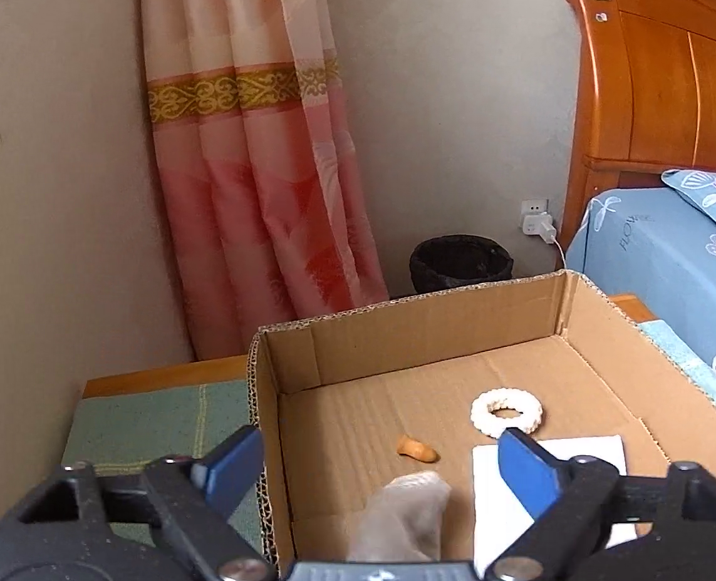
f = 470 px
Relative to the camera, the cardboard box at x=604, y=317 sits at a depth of 12.3 in.
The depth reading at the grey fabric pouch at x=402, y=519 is 8.9 in.
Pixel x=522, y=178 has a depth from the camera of 47.5 in.
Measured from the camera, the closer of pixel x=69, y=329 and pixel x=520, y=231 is pixel x=69, y=329.
